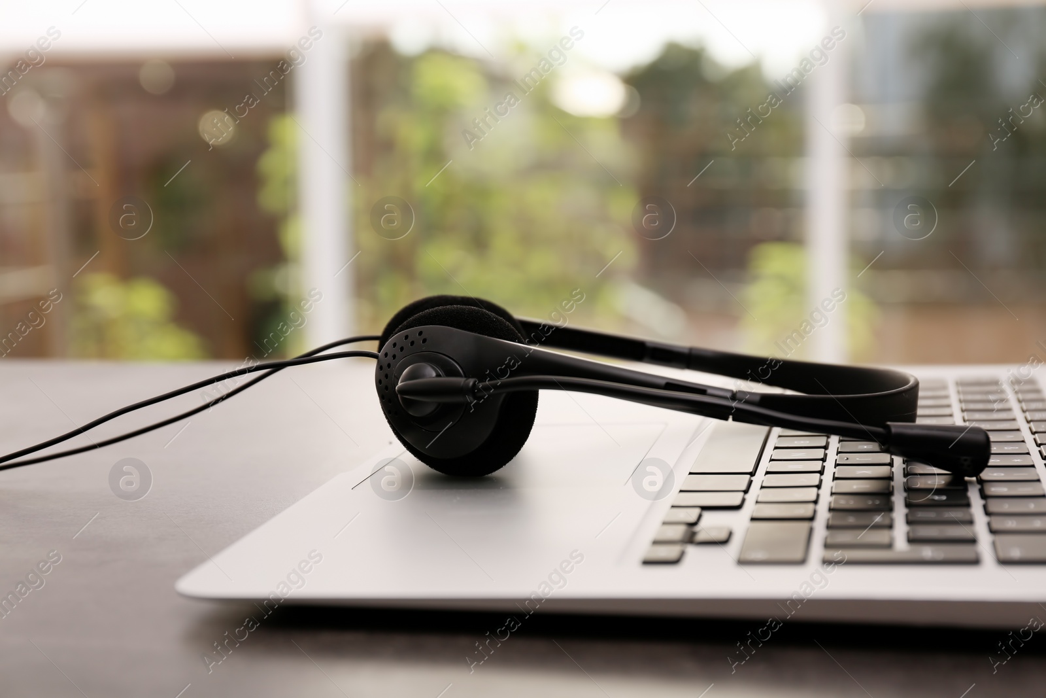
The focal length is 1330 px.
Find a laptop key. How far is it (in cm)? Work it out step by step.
Position in the image: (906, 555)
Edges: (824, 556), (976, 554)
Span in pixels = √((976 − 824)² + (556 − 554)²) = 152 px
Real span ≈ 3.3 cm
Distance from the camera = focal length × real span ÷ span in pixels = 1330 × 3.3 ÷ 152 = 28.9 cm
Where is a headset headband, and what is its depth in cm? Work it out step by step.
Position in the image: (790, 375)
Edges: (520, 324), (915, 406)
Span in pixels = √((915 − 520)² + (406 − 324)²) = 403 px
Real span ≈ 13.7 cm
Distance from the camera = focal length × real span ÷ span in pixels = 1330 × 13.7 ÷ 403 = 45.2 cm
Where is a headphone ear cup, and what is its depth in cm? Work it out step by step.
Position in the image: (507, 411)
Edges: (461, 307), (491, 472)
Span in pixels = √((491 − 461)² + (472 − 307)²) = 168 px
Real span ≈ 4.8 cm
Distance from the camera = focal length × real span ÷ span in pixels = 1330 × 4.8 ÷ 168 = 38.0 cm
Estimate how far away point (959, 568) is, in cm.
28.7
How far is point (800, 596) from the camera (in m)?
0.283
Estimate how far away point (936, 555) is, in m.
0.292
